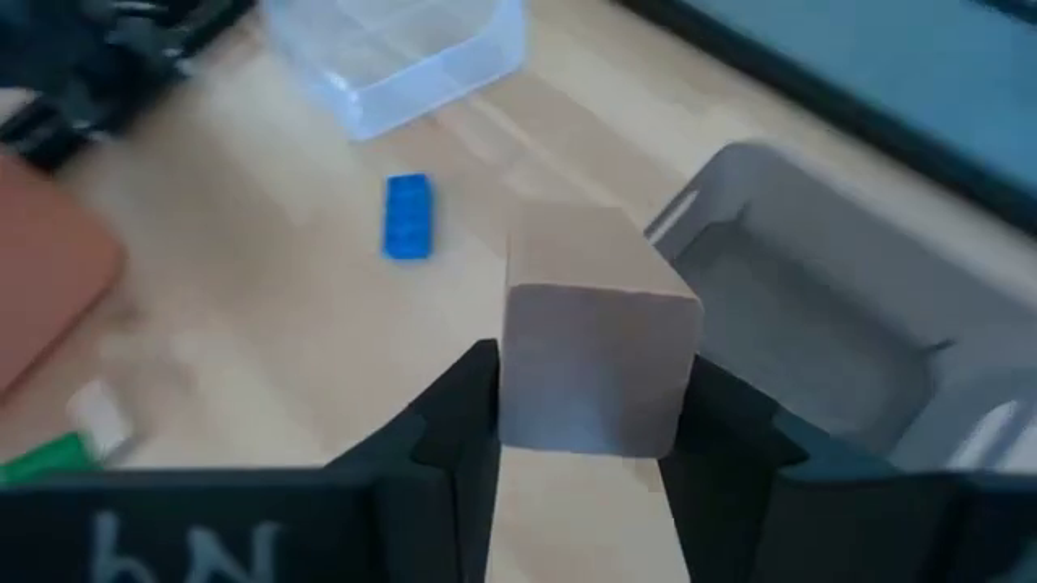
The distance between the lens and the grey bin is 0.334 meters.
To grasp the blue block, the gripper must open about 0.036 meters.
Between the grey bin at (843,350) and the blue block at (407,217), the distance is 0.312 meters.
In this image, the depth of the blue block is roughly 0.395 meters.
